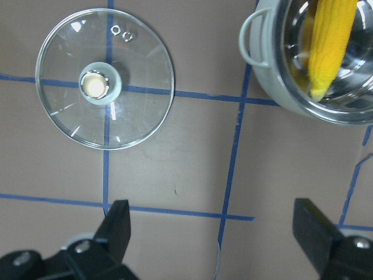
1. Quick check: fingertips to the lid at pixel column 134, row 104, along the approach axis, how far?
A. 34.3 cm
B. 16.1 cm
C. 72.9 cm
A
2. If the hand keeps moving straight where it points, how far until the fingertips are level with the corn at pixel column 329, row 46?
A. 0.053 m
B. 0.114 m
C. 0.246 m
C
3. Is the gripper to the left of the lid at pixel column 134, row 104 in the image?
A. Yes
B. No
B
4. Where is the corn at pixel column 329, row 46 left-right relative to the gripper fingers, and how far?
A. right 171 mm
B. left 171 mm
A
